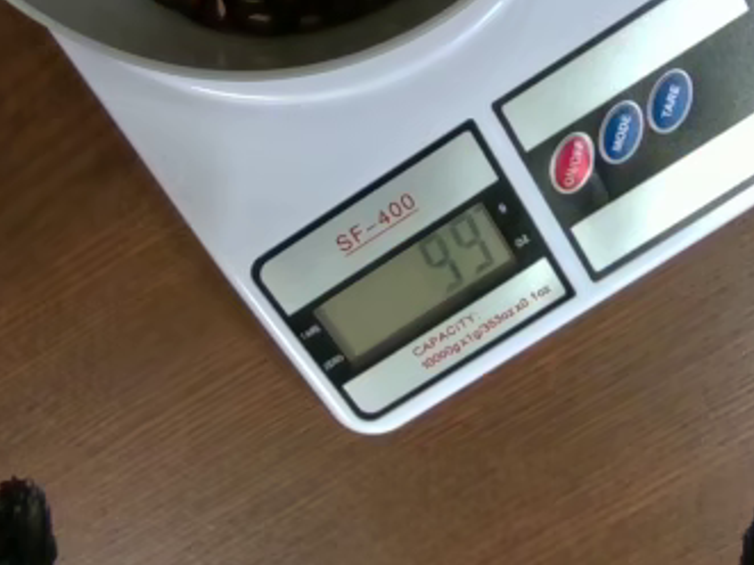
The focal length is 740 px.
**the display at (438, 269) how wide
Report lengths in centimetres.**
1.7 cm

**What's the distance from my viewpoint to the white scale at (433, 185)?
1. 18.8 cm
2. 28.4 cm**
1

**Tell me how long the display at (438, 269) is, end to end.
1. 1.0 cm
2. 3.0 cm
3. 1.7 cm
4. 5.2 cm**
4

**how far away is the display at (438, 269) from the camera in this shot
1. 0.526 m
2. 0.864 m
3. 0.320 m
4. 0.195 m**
4

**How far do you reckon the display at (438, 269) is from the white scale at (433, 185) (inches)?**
0.9 in

